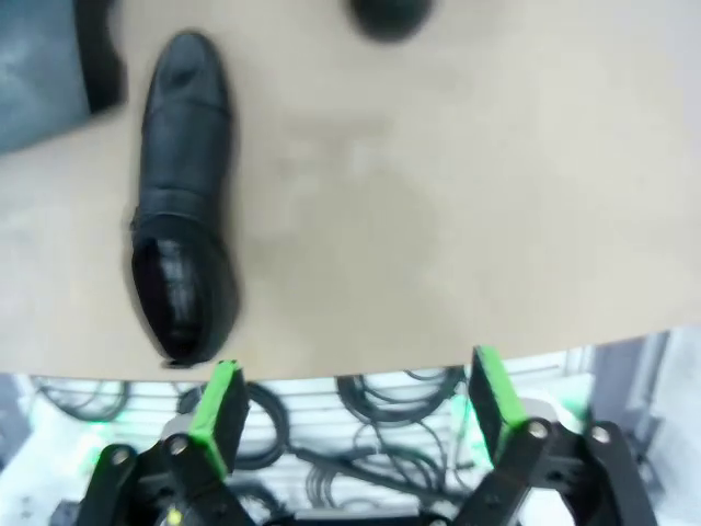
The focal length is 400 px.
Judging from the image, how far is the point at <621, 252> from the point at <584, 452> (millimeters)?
350
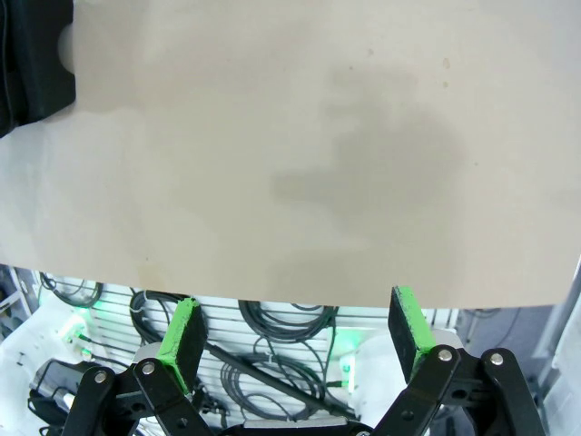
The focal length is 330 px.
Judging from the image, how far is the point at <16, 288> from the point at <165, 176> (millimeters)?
2593
